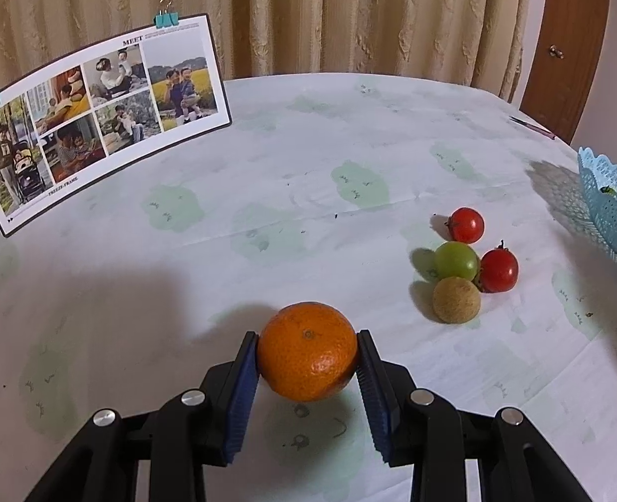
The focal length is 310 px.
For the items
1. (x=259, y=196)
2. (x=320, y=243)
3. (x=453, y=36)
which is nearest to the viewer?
(x=320, y=243)

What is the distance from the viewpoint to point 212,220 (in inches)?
8.51

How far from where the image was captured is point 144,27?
0.730 feet

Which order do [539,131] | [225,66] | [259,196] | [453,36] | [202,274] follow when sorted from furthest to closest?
[453,36]
[225,66]
[539,131]
[259,196]
[202,274]

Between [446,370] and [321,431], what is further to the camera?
[446,370]

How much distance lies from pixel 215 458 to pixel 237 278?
12.7 cm

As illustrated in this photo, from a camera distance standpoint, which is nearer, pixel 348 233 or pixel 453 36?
pixel 348 233

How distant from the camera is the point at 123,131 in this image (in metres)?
0.258

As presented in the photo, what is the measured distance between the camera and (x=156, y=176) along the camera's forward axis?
258mm

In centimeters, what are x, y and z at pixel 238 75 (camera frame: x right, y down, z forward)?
(-18.6, -47.1, 71.4)

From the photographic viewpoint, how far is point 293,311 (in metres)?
0.111

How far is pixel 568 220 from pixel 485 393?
0.240 metres

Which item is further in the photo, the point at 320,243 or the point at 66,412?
the point at 320,243

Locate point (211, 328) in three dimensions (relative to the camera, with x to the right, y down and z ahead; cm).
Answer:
(-5.3, 4.2, 15.6)

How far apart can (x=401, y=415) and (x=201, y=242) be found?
170 mm

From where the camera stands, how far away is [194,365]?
14.1cm

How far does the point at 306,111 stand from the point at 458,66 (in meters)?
0.923

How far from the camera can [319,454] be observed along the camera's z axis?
114 millimetres

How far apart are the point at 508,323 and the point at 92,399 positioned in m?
0.248

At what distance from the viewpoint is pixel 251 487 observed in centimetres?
10.2

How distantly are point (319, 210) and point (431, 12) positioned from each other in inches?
39.33

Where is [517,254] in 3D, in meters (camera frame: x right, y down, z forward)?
(0.164, 0.002, 0.201)

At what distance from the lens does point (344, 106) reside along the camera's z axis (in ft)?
1.233
